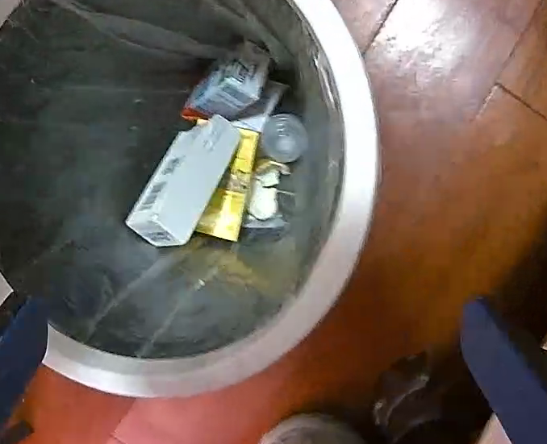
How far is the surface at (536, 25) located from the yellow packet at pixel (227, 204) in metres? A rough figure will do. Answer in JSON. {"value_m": 0.33}
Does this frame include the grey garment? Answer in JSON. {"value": false}
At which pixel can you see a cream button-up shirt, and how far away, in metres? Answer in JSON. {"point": null, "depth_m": null}
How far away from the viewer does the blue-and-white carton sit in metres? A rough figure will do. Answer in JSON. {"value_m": 0.37}
